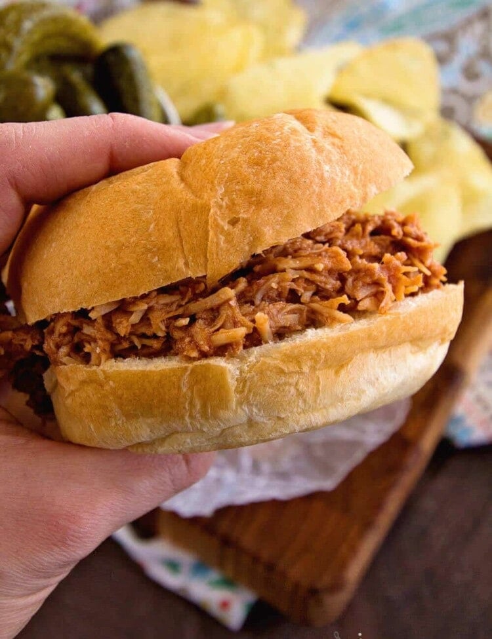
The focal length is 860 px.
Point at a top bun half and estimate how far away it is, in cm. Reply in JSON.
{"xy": [201, 211], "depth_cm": 20.3}
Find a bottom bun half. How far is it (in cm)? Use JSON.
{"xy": [258, 383], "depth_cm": 20.5}
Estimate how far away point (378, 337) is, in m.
0.211
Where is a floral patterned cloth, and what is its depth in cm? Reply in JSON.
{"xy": [189, 578], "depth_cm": 29.7}
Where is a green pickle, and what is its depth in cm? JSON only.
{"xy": [126, 82], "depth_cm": 34.0}
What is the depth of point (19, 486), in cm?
21.3
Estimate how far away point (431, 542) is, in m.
0.303
